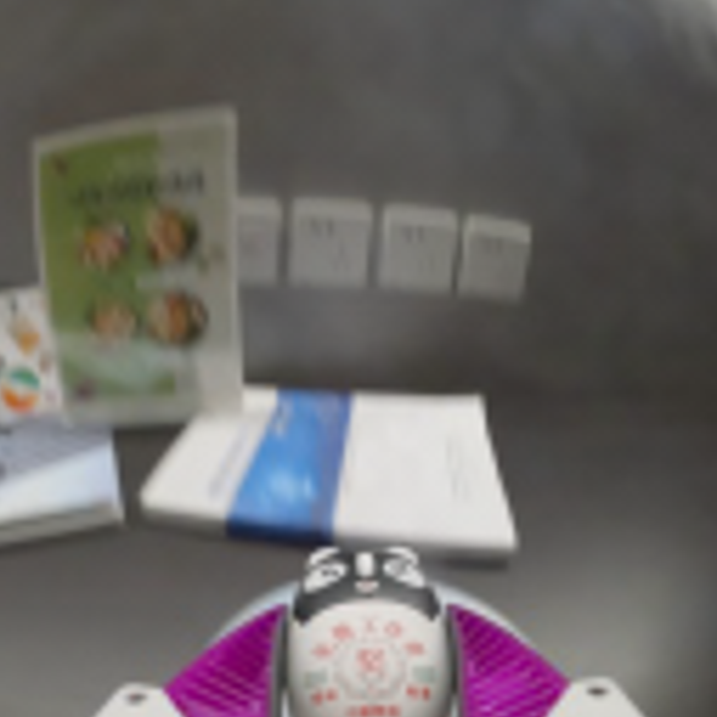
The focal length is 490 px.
Query: In this picture, how far from the camera is point (59,460) in cm? Round it.
Result: 41
Query: In three-dimensional space, how far apart are point (59,460) and point (420,290) in cm? Round it.
Result: 44
Query: Tell me how far into the scene point (189,448) sits, measured from the camera. (in cm) Round it.
Result: 43
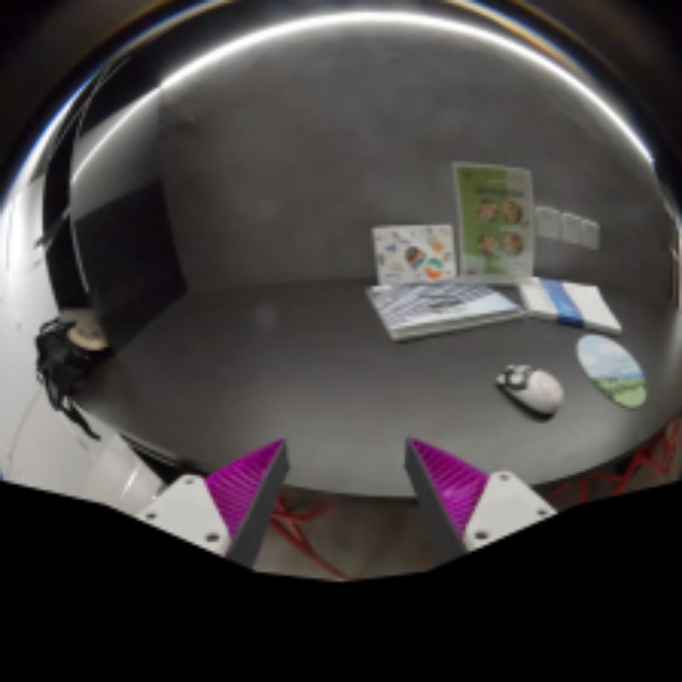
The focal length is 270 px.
Query: In this picture, how far from the camera is point (549,421) in cm? Round it.
Result: 26
Query: In three-dimensional space, how far apart are point (549,421) and point (260,385) in cm? Round it.
Result: 43
Query: Tell me how far into the scene point (394,229) sits, measured from the camera. (in cm) Round it.
Result: 63
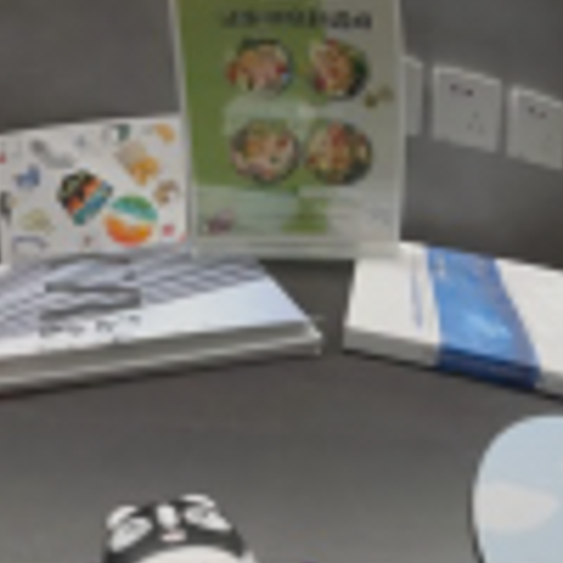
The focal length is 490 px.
Query: In this picture, how far from the camera is point (526,188) in cm? Round it.
Result: 56
Query: In three-dimensional space, how far apart are point (453,419) and point (132,357) in cm? Round it.
Result: 22
Query: Tell me how far into the scene point (515,306) sits, measured from the camera. (in cm) Round it.
Result: 43
